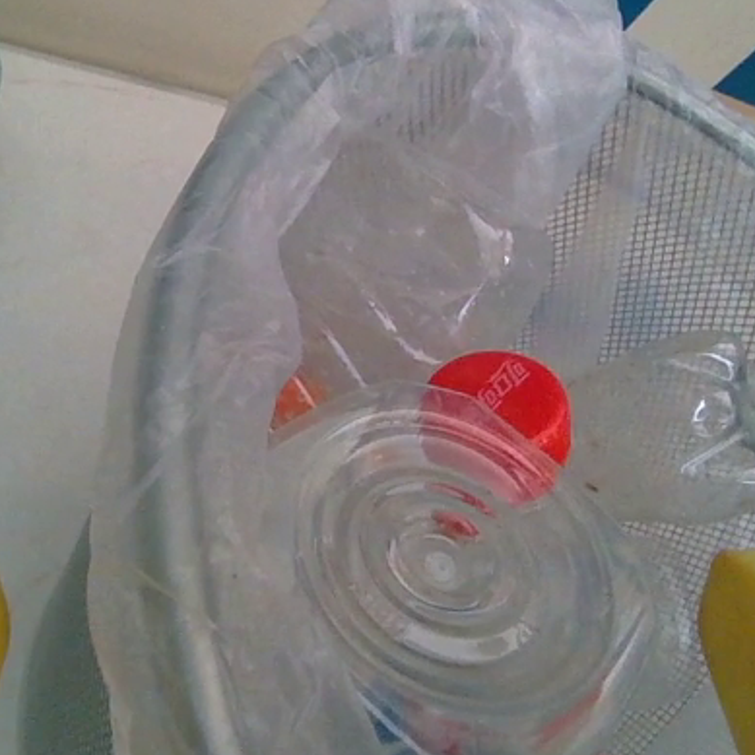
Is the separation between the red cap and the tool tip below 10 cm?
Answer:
yes
